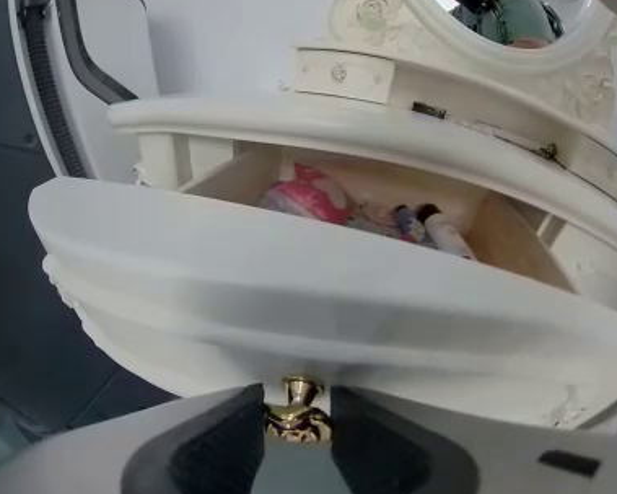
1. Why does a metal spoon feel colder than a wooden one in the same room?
Metal conducts heat away from your hand faster than wood does.
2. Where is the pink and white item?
Inside the open drawer.
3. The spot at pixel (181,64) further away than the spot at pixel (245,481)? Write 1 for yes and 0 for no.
1
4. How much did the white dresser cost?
Can't tell from the photo.
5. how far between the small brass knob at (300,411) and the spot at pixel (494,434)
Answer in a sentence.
The distance is about 6.7 cm.
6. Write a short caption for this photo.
Gripper holding a white drawer's knob
